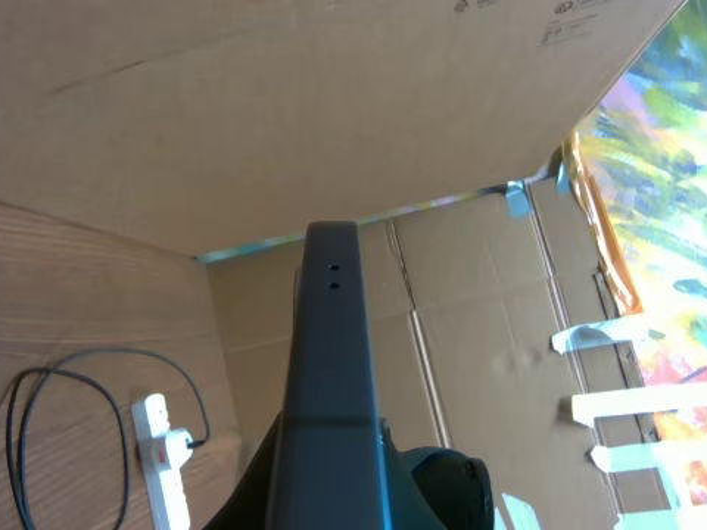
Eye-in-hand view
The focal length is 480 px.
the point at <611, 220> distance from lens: 1030 millimetres
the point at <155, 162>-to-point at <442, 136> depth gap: 143 millimetres
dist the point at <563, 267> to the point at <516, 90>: 551 millimetres
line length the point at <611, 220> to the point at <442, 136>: 560 millimetres
